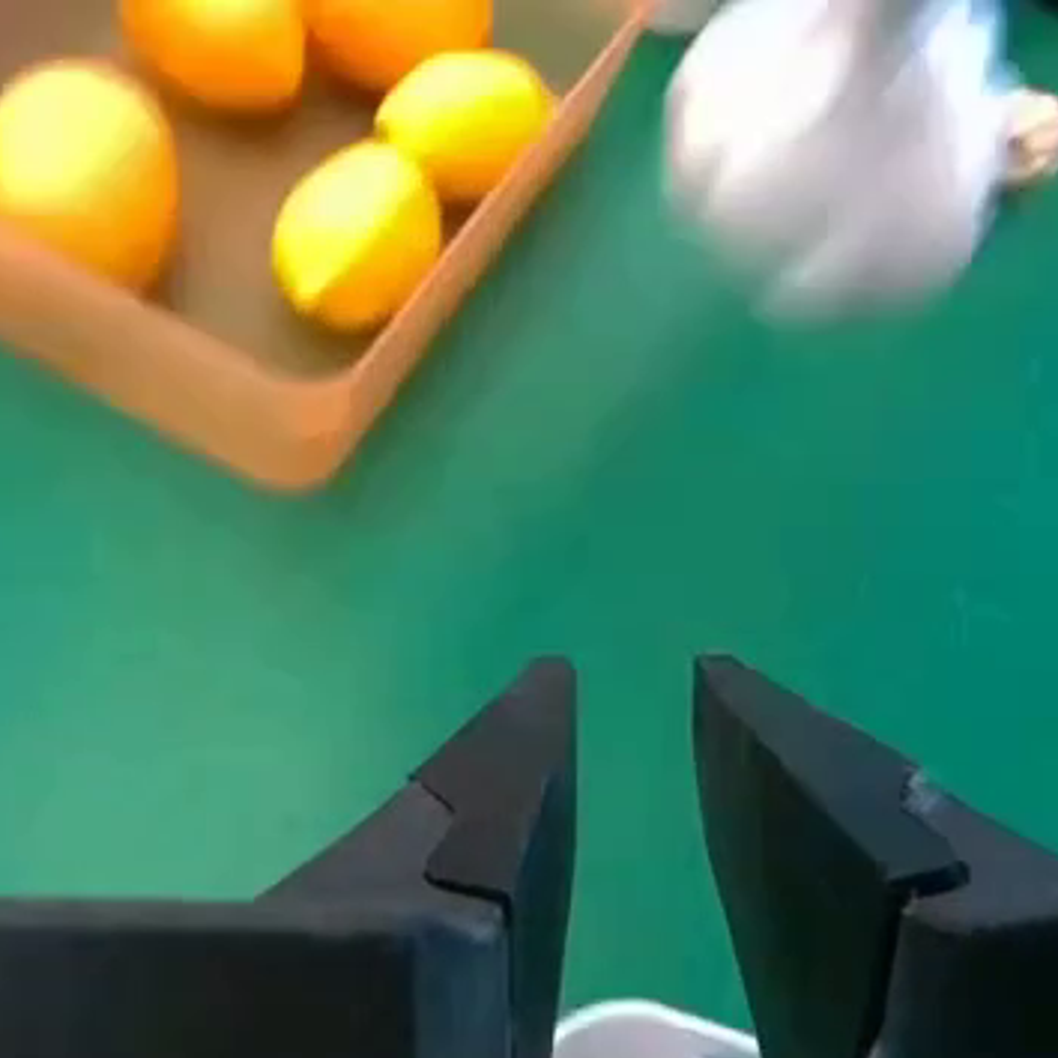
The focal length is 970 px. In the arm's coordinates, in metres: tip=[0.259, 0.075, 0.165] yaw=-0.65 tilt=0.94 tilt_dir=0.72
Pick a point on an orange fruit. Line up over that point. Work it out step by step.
Orange fruit: pixel (225, 46)
Spot straight below the gripper: (416, 965)
Gap right in the picture ≈ -0.097 m
Gap up in the picture ≈ 0.281 m
Picture right, in the arm's axes = (cos(yaw), sin(yaw)) = (cos(-0.65), sin(-0.65)) = (0.796, -0.605)
Picture up, in the arm's axes = (-sin(yaw), cos(yaw)) = (0.605, 0.796)
Move = gap right * picture right + gap up * picture up = -0.097 * (0.796, -0.605) + 0.281 * (0.605, 0.796) = (0.093, 0.282) m
Target = tip + move = (0.259, 0.075) + (0.093, 0.282) = (0.352, 0.357) m
Distance to move = sqrt(0.093^2 + 0.282^2) = 0.297 m
Lined up already (within 0.02 m)? 0.297 >= 0.02, so no
